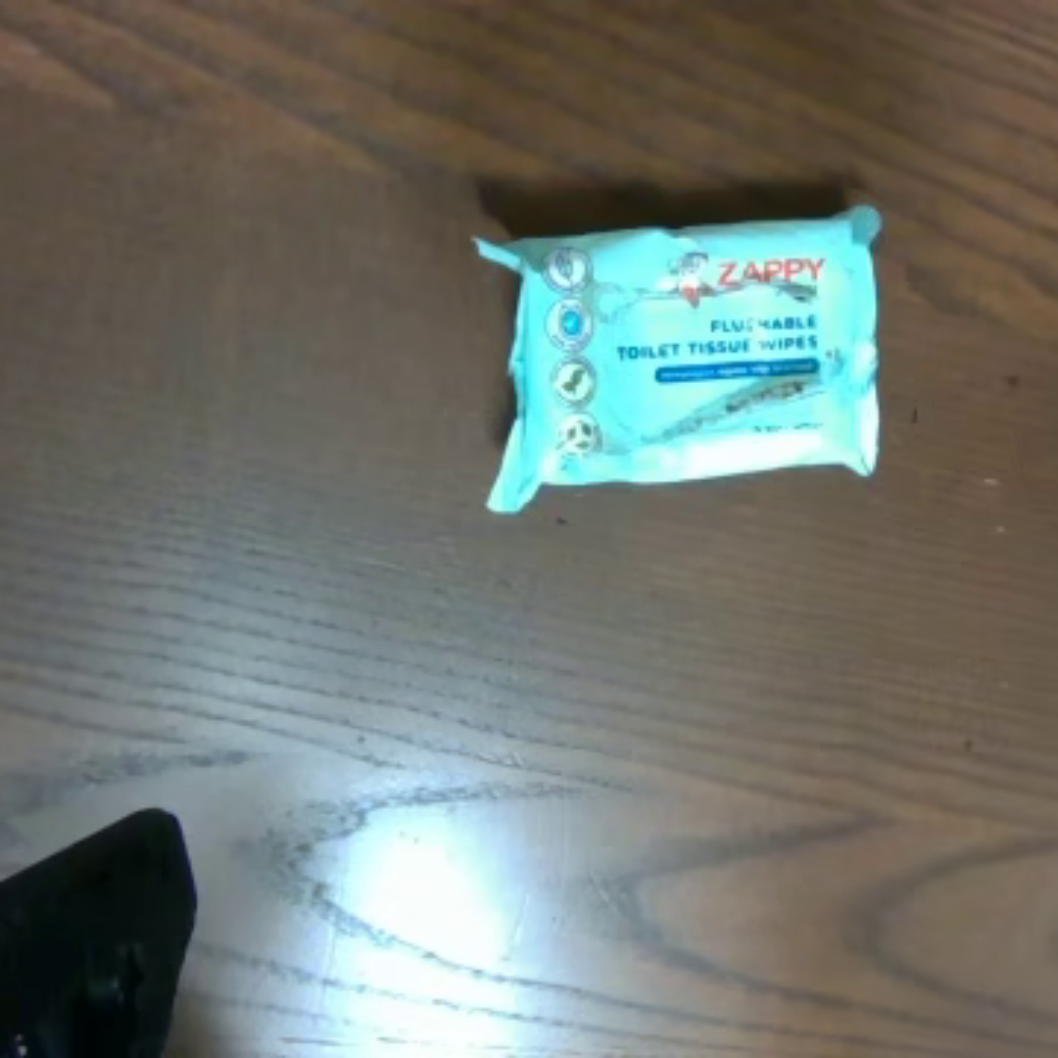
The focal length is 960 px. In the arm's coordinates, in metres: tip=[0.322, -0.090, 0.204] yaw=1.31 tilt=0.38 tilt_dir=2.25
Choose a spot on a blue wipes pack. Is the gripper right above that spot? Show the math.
Blue wipes pack: at (695, 365)
Spot straight below the gripper: (478, 539)
Offset right in the picture ≈ 0.061 m
Offset up in the picture ≈ 0.055 m
Picture right, in the arm's axes = (cos(yaw), sin(yaw)) = (cos(1.31), sin(1.31)) = (0.258, 0.966)
Picture up, in the arm's axes = (-sin(yaw), cos(yaw)) = (-0.966, 0.258)
Move = offset right × picture right + offset up × picture up = 0.061 × (0.258, 0.966) + 0.055 × (-0.966, 0.258) = (-0.037, 0.073) m
New position = tip + move = (0.322, -0.090) + (-0.037, 0.073) = (0.285, -0.017) m
Length of the move = √((-0.037)² + 0.073²) = 0.082 m
Lined up (within 0.02 m)? 0.082 ≥ 0.02, so no
